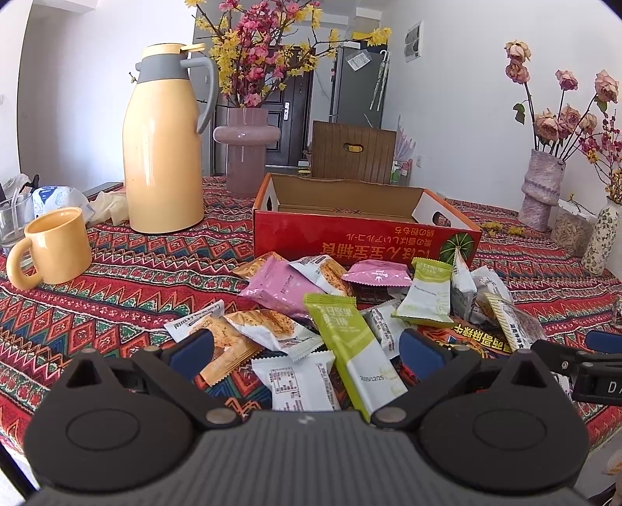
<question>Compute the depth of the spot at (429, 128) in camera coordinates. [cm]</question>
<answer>Approx. 173.4 centimeters.</answer>
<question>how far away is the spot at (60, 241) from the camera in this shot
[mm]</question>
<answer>Approx. 262 millimeters.</answer>
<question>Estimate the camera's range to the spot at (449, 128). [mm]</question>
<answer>Approx. 1469 millimeters.</answer>
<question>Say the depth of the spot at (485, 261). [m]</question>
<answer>Approx. 0.440 meters.</answer>
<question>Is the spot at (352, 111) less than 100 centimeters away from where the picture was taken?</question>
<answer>Nope.</answer>
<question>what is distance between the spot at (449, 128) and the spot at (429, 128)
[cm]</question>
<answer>Approx. 28.9 centimeters.</answer>
